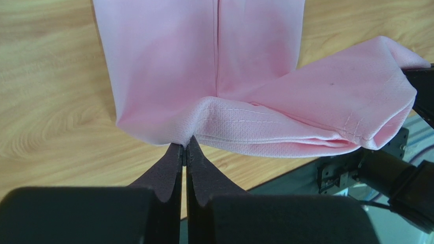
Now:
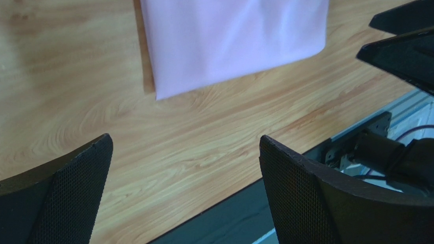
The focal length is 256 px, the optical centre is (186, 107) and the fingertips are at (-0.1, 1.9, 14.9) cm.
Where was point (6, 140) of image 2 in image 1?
out of view
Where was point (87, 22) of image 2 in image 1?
[44, 36]
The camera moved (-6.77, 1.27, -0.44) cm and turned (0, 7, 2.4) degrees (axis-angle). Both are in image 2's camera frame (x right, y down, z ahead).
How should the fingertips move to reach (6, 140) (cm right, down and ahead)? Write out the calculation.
Same point in image 1: out of view, so can't triangulate
Depth by eye: about 19.9 cm
Right of the camera: about -14.2 cm
Down from the camera: about 2.6 cm
From the fingertips = (right, down, depth) - fingertips = (-14.2, 2.6, 19.9) - (-0.1, 1.9, 14.9) = (-14.1, 0.7, 5.0) cm
Would the fingertips close on that exact spot? no
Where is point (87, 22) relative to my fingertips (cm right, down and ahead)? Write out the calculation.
Same point in image 1: (44, 36)
Lens distortion: small
Without the rotation = (44, 36) rotated by (0, -7, -2.4) degrees = (-3, 37)
Shift in x = -3 - 87 = -90 px
Pixels from centre = -3 - 186 = -189 px
Depth = (focal length * move right - pixels from centre * move ahead) / shift = (256 * (-6.77) - (-189) * (-0.44)) / (-90) = (-1733.12 - 83.16) / (-90) = -1816.28 / (-90) = 20.2 cm
Right of the camera = (x - centre x) * depth / focal length = (87 - 186) * 20.2 / 256 = -7.8 cm
Down from the camera = (y - centre y) * depth / focal length = (22 - 107) * 20.2 / 256 = -6.7 cm
From the fingertips = (right, down, depth) - fingertips = (-7.8, -6.7, 20.2) - (-0.1, 1.9, 14.9) = (-7.7, -8.6, 5.3) cm
Would the fingertips close on that exact spot? no
